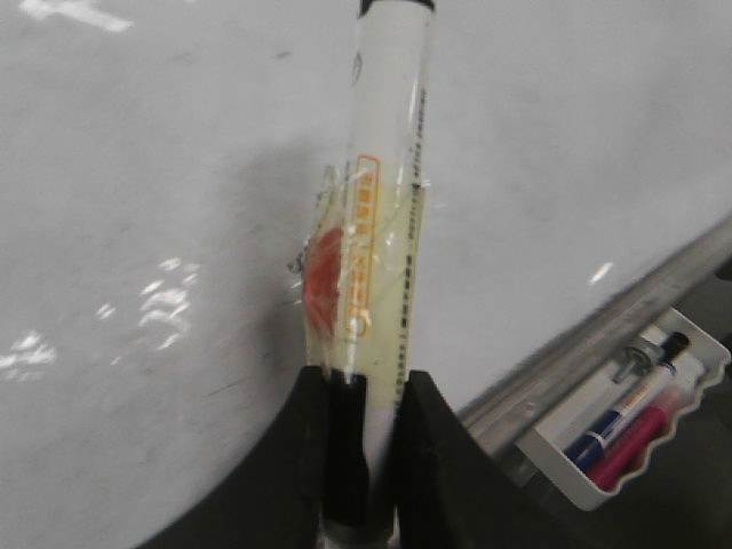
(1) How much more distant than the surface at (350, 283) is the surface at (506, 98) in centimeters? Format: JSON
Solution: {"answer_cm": 12.8}
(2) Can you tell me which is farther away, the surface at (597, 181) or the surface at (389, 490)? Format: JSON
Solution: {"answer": "surface at (597, 181)"}
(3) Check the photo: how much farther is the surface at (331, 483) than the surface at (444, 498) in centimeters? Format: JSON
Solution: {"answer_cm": 2.8}
